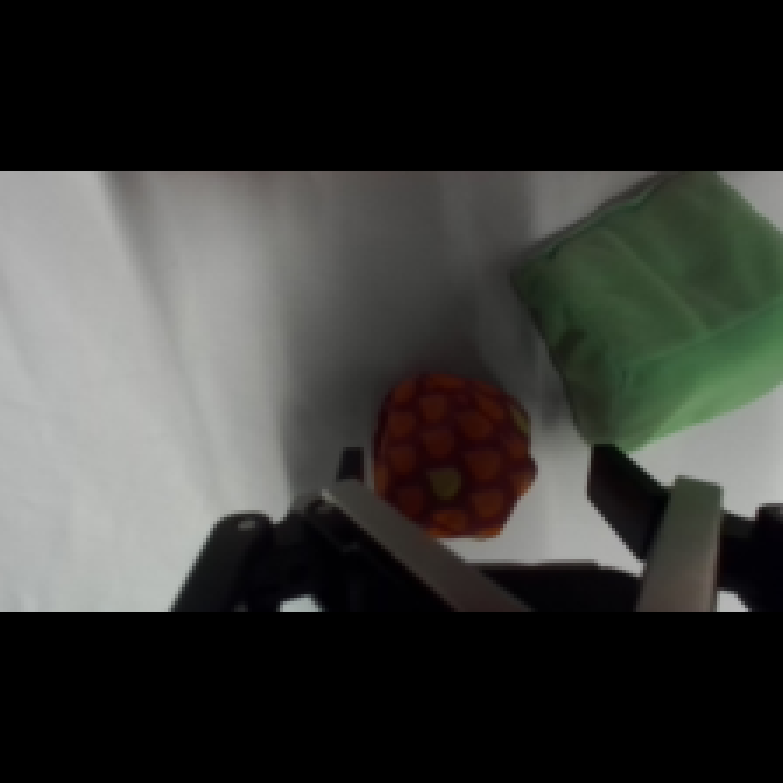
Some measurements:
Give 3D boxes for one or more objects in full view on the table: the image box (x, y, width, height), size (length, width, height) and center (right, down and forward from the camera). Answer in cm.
1. orange patterned ball: [374, 374, 164, 164]; [5.6, 4.9, 5.5]; [2.2, 1.9, 16.5] cm

